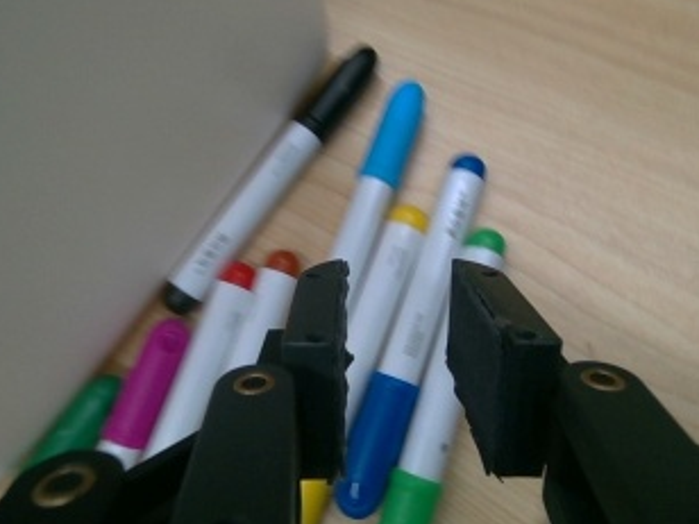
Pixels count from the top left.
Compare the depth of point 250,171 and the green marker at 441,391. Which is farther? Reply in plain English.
Point 250,171 is the more distant one.
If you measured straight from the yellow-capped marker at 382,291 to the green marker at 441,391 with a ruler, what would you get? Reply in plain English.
0.040 m or so.
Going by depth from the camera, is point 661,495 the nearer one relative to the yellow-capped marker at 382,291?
yes
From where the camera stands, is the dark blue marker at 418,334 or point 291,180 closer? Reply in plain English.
Going with the dark blue marker at 418,334.
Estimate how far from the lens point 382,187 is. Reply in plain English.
The camera is 0.187 m from point 382,187.
